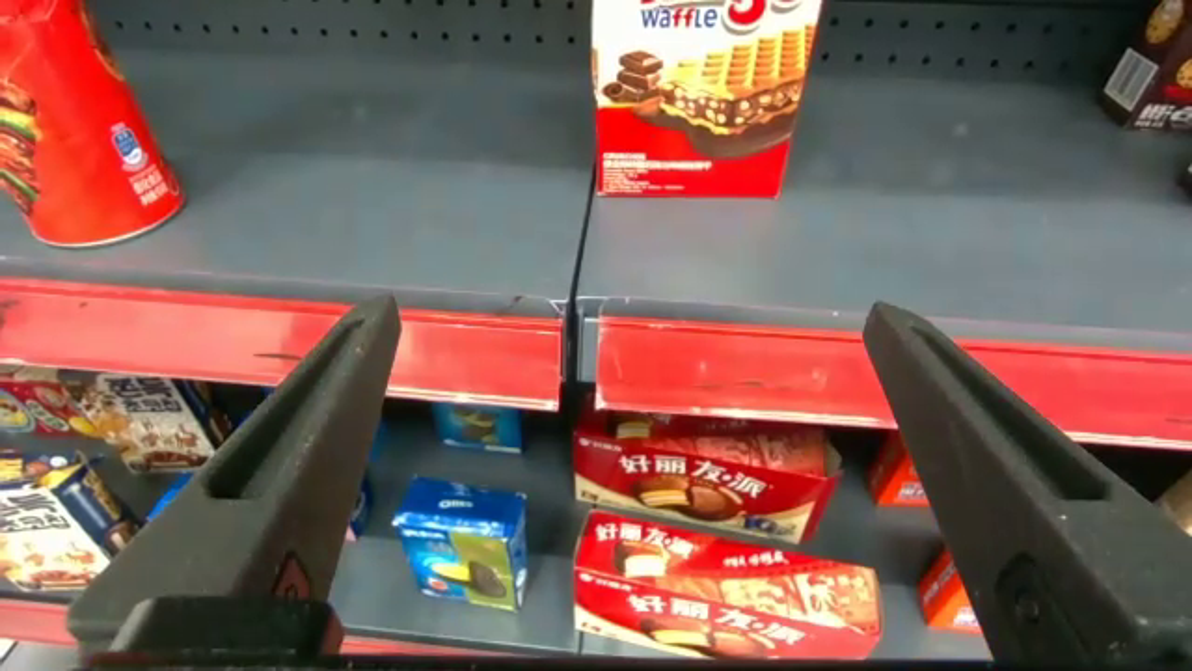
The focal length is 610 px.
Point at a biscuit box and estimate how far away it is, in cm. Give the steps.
Position in the image: (684, 593)
Opposite edges: (575, 568), (879, 633)
Apparent size = √((879 - 575)² + (633 - 568)²) = 311 px
True size ≈ 21.9 cm
Depth = focal length × true size / apparent size = 610 × 21.9 / 311 = 43.0 cm
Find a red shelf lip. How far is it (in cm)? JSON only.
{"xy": [677, 366], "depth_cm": 24.3}
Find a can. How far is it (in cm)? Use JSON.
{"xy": [88, 183], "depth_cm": 26.1}
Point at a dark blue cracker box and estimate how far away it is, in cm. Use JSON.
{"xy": [460, 522], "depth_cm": 46.4}
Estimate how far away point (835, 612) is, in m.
0.435
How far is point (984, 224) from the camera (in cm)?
29.3
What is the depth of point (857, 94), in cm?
40.9
